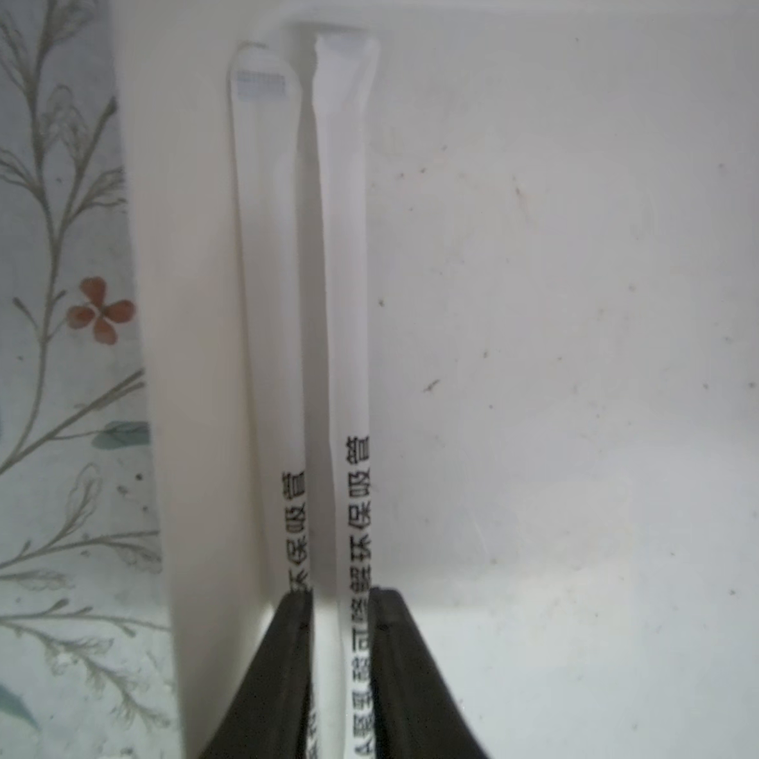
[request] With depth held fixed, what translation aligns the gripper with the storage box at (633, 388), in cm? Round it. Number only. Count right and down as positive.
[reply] (7, -4)
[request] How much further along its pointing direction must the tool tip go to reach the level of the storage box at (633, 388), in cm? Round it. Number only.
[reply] 3
